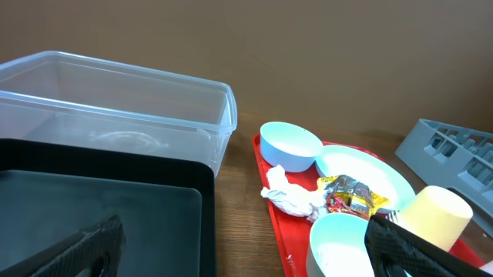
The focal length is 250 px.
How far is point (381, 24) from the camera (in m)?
0.554
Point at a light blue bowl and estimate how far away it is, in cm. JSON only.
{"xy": [290, 135], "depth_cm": 48.1}
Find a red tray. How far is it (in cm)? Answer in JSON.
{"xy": [291, 226], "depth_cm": 33.4}
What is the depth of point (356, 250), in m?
0.309
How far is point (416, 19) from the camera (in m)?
0.558
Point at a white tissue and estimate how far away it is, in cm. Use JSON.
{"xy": [300, 202], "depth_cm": 33.0}
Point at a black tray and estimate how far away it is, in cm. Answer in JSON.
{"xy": [28, 157], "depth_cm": 29.9}
